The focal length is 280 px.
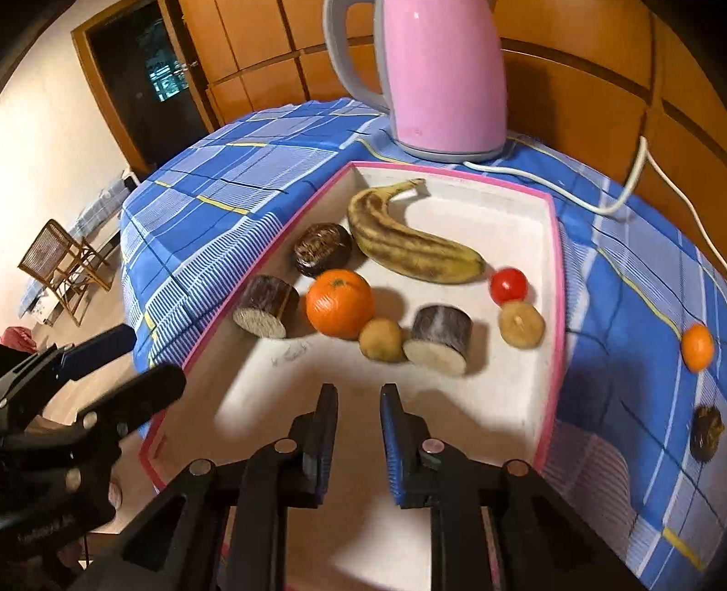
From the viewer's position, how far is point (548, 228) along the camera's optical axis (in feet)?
0.57

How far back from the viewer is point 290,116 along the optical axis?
1.793 ft

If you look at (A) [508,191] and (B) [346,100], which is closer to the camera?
(A) [508,191]

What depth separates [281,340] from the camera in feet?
0.56

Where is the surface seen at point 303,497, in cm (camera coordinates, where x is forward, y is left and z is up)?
(5.9, 1.6, -5.3)

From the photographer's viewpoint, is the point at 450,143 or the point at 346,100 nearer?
the point at 450,143

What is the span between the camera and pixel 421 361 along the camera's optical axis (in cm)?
14.0

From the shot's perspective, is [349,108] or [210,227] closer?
[210,227]

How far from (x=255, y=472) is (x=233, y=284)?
0.16 meters

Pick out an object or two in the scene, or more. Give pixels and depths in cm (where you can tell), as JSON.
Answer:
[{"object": "dark round fruit", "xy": [321, 249], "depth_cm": 18.6}, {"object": "pink electric kettle", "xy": [447, 75]}, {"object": "spotted banana", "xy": [410, 247], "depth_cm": 16.9}, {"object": "cherry tomato", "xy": [508, 284], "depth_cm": 14.7}, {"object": "wicker chair", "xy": [58, 268]}]

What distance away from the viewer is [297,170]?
0.33 metres

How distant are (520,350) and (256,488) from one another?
147 mm

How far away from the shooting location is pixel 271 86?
66.4 cm

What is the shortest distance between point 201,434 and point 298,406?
0.228 ft

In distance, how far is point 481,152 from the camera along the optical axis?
263 mm

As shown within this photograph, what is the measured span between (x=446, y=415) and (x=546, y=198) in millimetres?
185

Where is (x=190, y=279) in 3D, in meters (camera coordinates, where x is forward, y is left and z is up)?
(0.232, 0.164, 0.018)

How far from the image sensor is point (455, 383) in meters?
0.14
